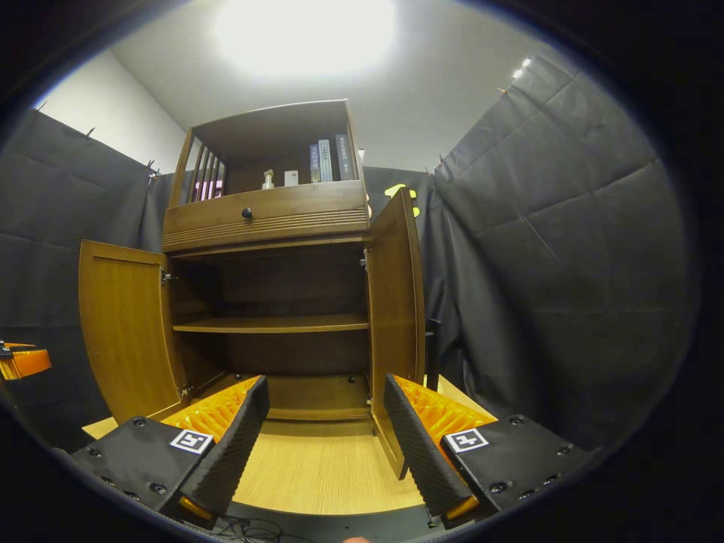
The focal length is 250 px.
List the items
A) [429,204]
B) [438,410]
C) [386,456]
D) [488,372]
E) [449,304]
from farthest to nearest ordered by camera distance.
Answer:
1. [429,204]
2. [449,304]
3. [488,372]
4. [386,456]
5. [438,410]

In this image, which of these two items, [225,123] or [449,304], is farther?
[449,304]

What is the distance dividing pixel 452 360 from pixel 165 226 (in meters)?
1.37

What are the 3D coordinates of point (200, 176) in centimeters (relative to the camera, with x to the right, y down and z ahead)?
(-59.6, -42.3, 70.9)

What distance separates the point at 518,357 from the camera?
77.6 centimetres

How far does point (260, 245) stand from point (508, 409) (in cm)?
113.0

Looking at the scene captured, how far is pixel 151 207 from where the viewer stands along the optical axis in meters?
0.97

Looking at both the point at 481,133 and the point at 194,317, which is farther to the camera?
the point at 481,133

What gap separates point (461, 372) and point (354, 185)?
1063 mm

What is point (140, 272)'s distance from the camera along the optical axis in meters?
0.40

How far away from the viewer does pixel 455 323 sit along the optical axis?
3.785 ft

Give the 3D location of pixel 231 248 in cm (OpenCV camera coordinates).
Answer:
(-30.5, -6.4, 51.5)

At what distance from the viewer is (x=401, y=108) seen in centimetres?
152.6

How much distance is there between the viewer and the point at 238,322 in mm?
612

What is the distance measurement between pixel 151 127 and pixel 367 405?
7.879 feet

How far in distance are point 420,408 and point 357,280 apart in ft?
2.65

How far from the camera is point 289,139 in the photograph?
2.620ft

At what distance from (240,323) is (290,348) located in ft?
1.14

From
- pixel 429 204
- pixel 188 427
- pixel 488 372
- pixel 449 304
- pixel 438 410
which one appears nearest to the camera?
pixel 188 427

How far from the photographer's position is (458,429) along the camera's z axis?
0.08 metres

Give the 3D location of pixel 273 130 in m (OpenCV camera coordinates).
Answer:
(-0.309, -0.607, 0.731)

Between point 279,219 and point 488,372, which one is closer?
point 279,219

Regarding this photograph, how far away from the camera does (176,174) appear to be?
0.54 meters
